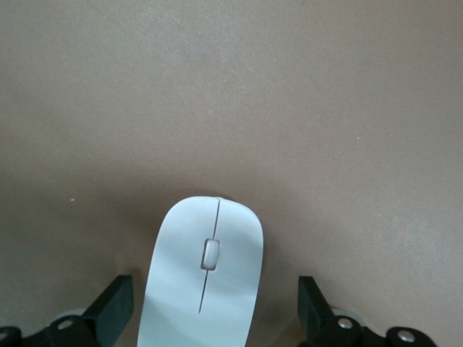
(1) In this picture, how far from the camera is the white mouse?
Solution: 15.2 cm
(2) how far should the hand go to the side and up or down to be in front of the white mouse
Solution: 0.5 cm left / 1.3 cm up
